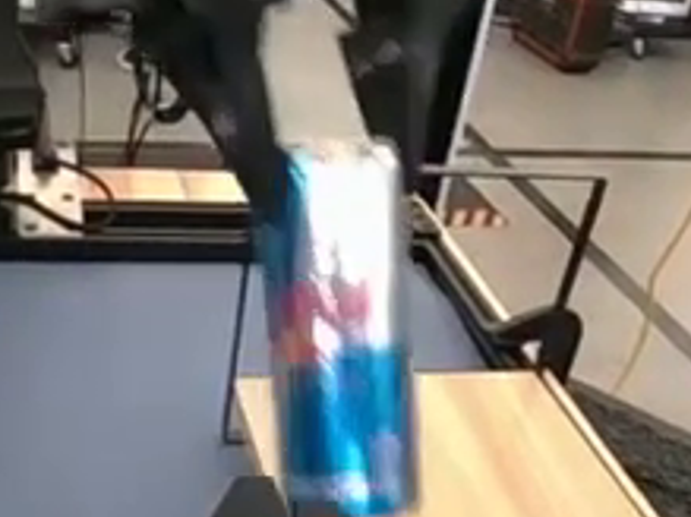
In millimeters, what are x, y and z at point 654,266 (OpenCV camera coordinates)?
(780, 29, 2774)

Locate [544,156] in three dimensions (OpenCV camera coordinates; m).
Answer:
(0.615, -0.317, 3.432)

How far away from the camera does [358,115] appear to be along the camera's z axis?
36.1 centimetres

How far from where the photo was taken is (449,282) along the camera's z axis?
0.84m

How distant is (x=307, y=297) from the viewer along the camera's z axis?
359mm

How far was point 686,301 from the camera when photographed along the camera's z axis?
2.56 meters

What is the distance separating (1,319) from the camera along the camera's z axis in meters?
0.70

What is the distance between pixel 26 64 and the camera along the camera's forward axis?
0.70 m

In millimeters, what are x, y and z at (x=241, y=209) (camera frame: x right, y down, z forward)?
(-94, -42, 903)

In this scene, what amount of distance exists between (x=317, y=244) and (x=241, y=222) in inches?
20.84

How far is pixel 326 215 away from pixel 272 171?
0.02 meters

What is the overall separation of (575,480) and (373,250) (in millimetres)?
284

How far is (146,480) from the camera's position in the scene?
580 millimetres

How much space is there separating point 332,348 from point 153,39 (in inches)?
4.79

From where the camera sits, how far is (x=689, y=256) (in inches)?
110.25

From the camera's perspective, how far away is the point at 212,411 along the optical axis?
65.2 cm
